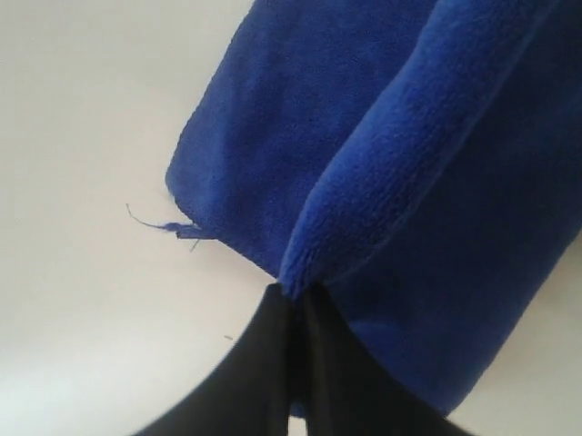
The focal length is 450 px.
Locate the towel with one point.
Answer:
(409, 154)

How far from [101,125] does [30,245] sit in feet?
0.337

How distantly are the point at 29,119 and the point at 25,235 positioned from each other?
8.7 cm

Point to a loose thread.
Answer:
(168, 226)

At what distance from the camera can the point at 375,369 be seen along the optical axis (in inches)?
3.04

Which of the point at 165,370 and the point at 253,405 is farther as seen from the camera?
the point at 165,370

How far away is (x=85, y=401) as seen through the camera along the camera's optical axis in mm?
291

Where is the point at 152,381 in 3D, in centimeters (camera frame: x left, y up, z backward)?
(8.3, -11.1, -27.3)

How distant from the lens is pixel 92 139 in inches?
12.31

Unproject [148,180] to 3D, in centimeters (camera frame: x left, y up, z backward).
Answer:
(9.1, 1.1, -29.0)

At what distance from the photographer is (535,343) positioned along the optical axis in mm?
199

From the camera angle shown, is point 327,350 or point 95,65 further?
point 95,65

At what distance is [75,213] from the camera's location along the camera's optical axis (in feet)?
1.023

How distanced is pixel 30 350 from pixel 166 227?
0.140 metres

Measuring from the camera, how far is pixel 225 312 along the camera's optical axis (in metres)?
0.259

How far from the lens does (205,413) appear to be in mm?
64

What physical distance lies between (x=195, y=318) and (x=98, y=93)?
0.560 feet

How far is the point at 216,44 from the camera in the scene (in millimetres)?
280
